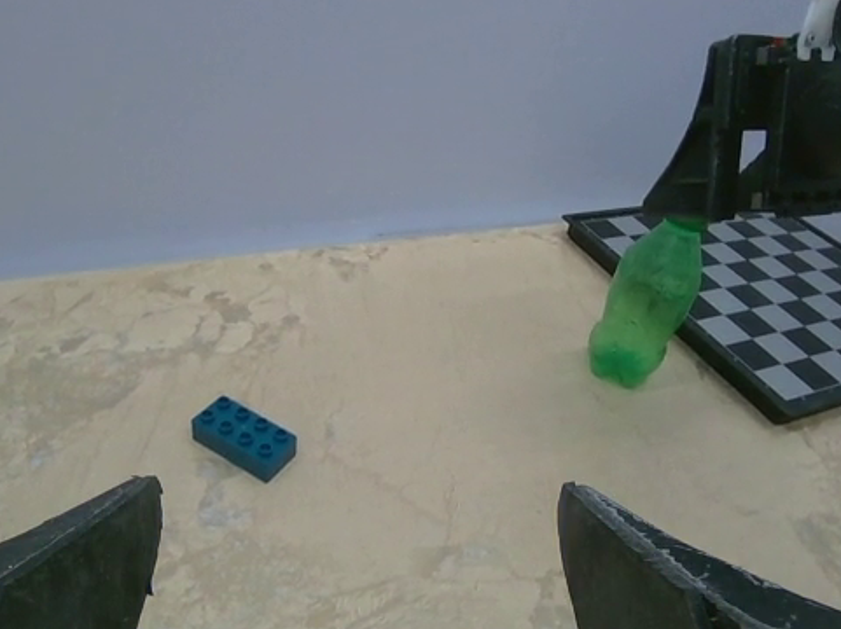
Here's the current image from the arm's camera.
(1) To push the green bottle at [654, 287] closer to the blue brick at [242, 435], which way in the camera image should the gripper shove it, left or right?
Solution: left
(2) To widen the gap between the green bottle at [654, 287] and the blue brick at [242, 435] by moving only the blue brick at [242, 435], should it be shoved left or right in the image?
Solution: left
